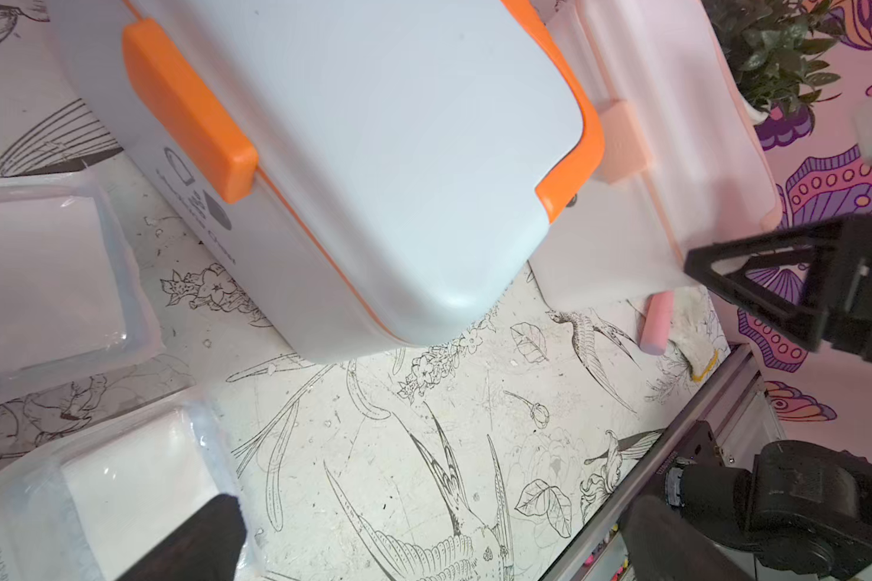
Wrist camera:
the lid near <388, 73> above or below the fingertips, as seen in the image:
above
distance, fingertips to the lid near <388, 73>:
13 centimeters
